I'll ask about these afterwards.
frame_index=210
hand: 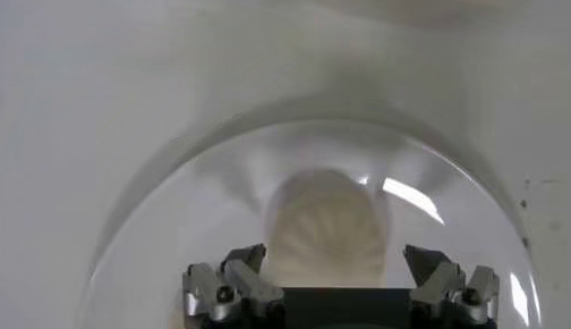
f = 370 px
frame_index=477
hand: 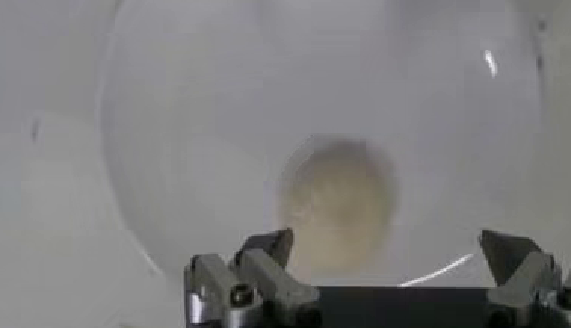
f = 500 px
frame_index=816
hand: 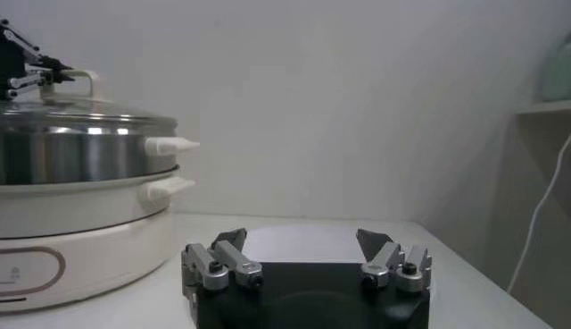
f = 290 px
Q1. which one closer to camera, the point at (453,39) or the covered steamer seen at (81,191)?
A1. covered steamer seen at (81,191)

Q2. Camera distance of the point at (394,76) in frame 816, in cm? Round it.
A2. 69

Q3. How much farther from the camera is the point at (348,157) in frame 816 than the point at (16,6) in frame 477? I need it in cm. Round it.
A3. 37

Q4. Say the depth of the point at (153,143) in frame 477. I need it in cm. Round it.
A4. 36

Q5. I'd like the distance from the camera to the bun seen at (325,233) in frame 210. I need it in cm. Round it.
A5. 25

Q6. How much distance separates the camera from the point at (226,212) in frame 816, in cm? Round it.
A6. 74

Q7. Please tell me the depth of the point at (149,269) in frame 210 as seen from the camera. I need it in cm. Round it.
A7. 24

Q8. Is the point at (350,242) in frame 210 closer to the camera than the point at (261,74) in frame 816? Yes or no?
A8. yes

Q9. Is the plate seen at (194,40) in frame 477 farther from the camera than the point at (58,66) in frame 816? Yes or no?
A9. no

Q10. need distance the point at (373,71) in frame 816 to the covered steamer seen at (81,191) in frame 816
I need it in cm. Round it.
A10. 62

